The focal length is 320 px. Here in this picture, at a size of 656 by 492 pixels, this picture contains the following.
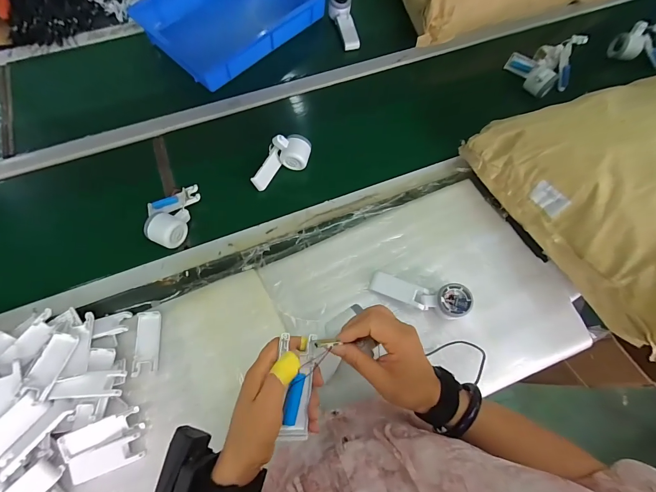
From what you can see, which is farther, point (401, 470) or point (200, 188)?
point (200, 188)

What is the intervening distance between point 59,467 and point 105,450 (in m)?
0.06

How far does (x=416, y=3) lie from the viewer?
802 mm

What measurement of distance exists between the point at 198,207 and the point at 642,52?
116.2cm

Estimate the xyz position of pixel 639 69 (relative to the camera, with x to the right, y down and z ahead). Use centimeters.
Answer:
(79.9, -45.4, 81.2)

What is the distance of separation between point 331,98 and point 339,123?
0.07 m

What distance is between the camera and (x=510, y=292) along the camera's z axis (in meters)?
0.60

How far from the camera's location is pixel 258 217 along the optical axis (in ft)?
2.17

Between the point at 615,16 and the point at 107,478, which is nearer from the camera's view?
the point at 107,478

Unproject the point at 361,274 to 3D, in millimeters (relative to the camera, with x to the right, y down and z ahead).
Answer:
(64, 55, 603)

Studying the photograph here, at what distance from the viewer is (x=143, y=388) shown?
52.0cm

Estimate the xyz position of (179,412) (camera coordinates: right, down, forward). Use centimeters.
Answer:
(-24.0, 27.0, 51.4)

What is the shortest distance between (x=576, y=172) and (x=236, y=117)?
674 millimetres

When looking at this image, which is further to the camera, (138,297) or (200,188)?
(200,188)

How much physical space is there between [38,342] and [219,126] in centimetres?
52.9

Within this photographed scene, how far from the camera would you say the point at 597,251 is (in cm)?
48.8

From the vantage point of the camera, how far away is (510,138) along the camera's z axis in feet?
1.86

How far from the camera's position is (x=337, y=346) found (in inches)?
12.94

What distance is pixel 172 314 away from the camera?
1.852 ft

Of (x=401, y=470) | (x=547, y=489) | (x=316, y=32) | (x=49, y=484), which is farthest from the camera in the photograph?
(x=316, y=32)

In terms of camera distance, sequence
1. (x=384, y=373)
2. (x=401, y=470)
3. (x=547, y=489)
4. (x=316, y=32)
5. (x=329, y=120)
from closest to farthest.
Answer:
(x=547, y=489) < (x=401, y=470) < (x=384, y=373) < (x=329, y=120) < (x=316, y=32)

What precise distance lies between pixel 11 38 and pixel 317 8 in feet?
2.53

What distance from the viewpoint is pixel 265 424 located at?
27.6cm
